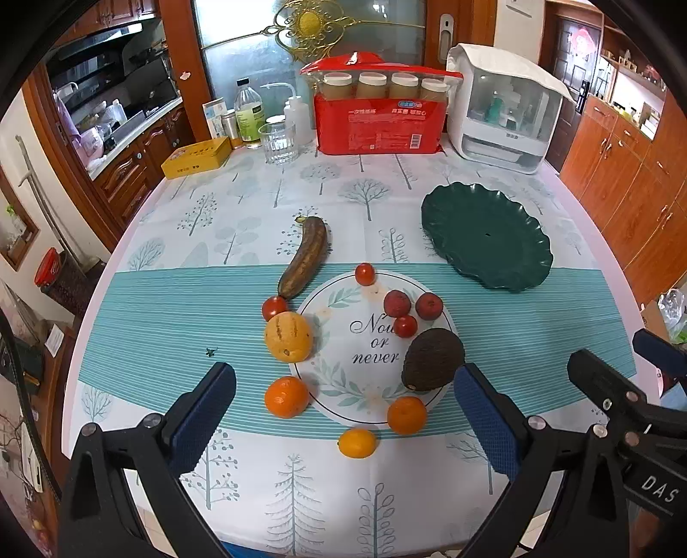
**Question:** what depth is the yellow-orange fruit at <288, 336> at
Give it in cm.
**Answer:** About 25.8cm from the camera.

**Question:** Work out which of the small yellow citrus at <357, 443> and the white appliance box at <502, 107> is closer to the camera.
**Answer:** Pretty sure it's the small yellow citrus.

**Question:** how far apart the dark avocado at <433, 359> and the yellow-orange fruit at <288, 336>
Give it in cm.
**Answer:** I get 14.6cm.

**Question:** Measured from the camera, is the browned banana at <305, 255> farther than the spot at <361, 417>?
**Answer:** Yes.

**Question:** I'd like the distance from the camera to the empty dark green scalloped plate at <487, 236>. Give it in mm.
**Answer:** Its depth is about 383mm.

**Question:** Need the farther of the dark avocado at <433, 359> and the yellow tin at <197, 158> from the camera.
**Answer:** I'd go with the yellow tin.

